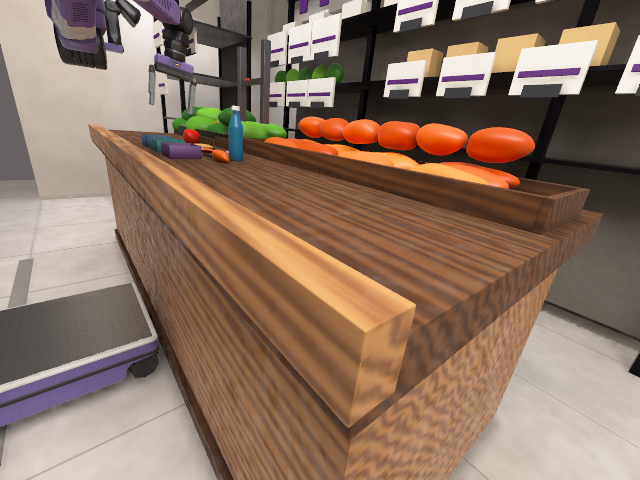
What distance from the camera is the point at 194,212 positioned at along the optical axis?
47.3 cm

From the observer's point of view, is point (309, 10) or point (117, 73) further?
point (309, 10)

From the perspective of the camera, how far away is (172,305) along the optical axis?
109.2 cm

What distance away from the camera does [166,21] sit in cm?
88.3

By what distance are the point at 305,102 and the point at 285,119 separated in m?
0.794

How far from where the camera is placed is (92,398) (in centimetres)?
108.0

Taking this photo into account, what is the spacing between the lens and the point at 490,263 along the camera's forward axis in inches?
16.70

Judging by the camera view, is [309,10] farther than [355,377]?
Yes

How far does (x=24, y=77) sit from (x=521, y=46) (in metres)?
4.128

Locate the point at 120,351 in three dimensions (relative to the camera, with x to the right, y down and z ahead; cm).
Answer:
(-73.3, 40.9, 106.9)

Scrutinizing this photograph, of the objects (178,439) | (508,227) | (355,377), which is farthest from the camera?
(178,439)

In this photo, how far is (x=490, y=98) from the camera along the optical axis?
75.24 inches

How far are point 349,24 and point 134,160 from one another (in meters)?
2.246

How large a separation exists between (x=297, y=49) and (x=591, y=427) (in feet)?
10.352

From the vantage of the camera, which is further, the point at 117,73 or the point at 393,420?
the point at 117,73

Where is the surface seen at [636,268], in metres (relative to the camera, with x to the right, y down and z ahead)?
(1.656, 0.149, 1.522)

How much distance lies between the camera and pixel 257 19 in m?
3.932

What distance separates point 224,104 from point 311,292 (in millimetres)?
3826

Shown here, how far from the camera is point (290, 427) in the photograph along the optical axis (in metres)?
0.475

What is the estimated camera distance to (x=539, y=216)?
585mm

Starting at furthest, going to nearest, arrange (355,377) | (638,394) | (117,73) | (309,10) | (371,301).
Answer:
(309,10), (117,73), (638,394), (371,301), (355,377)

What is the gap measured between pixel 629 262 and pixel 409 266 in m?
1.906

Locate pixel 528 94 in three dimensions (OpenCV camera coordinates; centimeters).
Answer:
(99.0, -69.1, 138.1)
